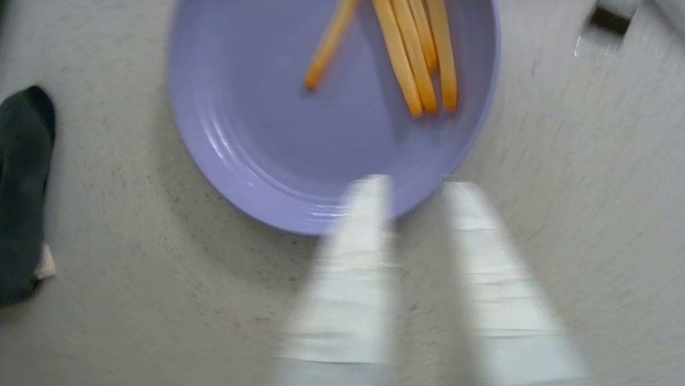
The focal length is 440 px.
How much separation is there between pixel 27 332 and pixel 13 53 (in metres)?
0.225

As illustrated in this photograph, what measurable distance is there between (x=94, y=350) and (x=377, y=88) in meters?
0.299

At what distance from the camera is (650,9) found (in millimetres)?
216

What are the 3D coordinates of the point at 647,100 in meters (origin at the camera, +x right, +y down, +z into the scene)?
(0.159, -0.048, 0.220)

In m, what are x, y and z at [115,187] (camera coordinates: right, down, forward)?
(-0.172, -0.004, 0.346)

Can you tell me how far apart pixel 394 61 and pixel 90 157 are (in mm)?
247

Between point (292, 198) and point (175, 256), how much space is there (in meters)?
0.110

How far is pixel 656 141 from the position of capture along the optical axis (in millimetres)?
219

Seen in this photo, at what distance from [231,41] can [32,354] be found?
0.313 meters

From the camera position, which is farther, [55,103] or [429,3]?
[55,103]

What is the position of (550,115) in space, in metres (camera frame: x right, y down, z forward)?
(0.115, -0.043, 0.237)

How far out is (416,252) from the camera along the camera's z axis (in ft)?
0.883

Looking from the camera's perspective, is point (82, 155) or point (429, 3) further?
point (82, 155)

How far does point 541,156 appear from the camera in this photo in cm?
24.0

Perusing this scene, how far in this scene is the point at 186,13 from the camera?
28.1 cm

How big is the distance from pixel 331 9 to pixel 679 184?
0.717 ft

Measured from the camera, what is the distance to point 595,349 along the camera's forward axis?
233 mm

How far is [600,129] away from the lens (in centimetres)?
22.8

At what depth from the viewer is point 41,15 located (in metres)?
0.342

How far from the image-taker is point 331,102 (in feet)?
0.918
